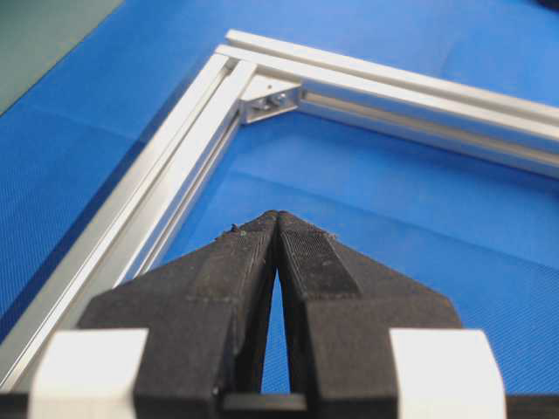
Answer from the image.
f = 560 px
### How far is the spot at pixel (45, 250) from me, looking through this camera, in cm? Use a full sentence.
The spot at pixel (45, 250) lies at roughly 28.0 cm from the camera.

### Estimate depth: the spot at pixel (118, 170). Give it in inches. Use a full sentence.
The range from the camera to the spot at pixel (118, 170) is 12.5 in.

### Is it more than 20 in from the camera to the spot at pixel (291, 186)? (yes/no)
no

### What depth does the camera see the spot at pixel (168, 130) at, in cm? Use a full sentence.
The spot at pixel (168, 130) appears at a camera distance of 31.1 cm.

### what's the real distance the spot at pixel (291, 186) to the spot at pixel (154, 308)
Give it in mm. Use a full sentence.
The real-world distance between the spot at pixel (291, 186) and the spot at pixel (154, 308) is approximately 242 mm.

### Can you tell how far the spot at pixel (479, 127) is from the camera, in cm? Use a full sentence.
Along the camera's viewing axis, the spot at pixel (479, 127) is 32.7 cm out.

